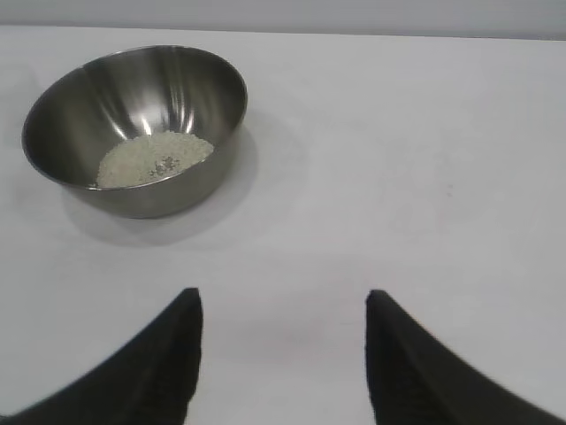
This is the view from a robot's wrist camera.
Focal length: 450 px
[request] Distance, point (535, 131) to point (94, 102)? Give it in cm.
[reply] approx. 46.9 cm
[request] Distance, point (493, 164) to point (275, 58)? Give it in cm.
[reply] approx. 32.2 cm
[request] Distance, point (143, 280) to point (384, 128)? Give it in cm.
[reply] approx. 30.0 cm
